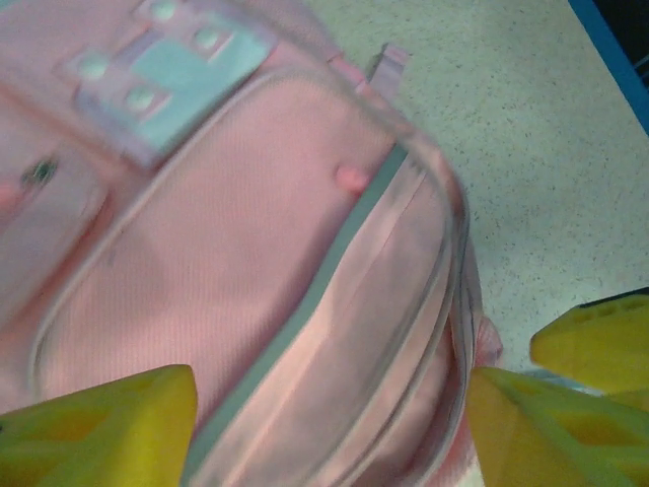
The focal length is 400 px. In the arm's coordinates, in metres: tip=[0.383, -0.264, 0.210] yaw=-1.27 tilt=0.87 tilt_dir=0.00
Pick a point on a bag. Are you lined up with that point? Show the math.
Bag: at (224, 203)
Where the gripper would land if it went straight down: (257, 385)
Offset right in the image ≈ -0.023 m
Offset up in the image ≈ 0.092 m
Image right, in the arm's axes = (cos(yaw), sin(yaw)) = (cos(-1.27), sin(-1.27)) = (0.296, -0.955)
Image up, in the arm's axes = (-sin(yaw), cos(yaw)) = (0.955, 0.296)
Move = offset right × image right + offset up × image up = -0.023 × (0.296, -0.955) + 0.092 × (0.955, 0.296) = (0.081, 0.049) m
Goal = tip + move = (0.383, -0.264) + (0.081, 0.049) = (0.464, -0.215) m
Distance to move = √(0.081² + 0.049²) = 0.095 m
Lined up (within 0.02 m)? 0.095 ≥ 0.02, so no
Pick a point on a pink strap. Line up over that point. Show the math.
Pink strap: at (386, 78)
Where the gripper would land if it went straight down: (257, 385)
Offset right in the image ≈ 0.122 m
Offset up in the image ≈ 0.287 m
Image right, in the arm's axes = (cos(yaw), sin(yaw)) = (cos(-1.27), sin(-1.27)) = (0.296, -0.955)
Image up, in the arm's axes = (-sin(yaw), cos(yaw)) = (0.955, 0.296)
Move = offset right × image right + offset up × image up = 0.122 × (0.296, -0.955) + 0.287 × (0.955, 0.296) = (0.310, -0.032) m
Goal = tip + move = (0.383, -0.264) + (0.310, -0.032) = (0.693, -0.296) m
Distance to move = √(0.310² + (-0.032)²) = 0.312 m
Lined up to begin with (within 0.02 m)? 0.312 ≥ 0.02, so no
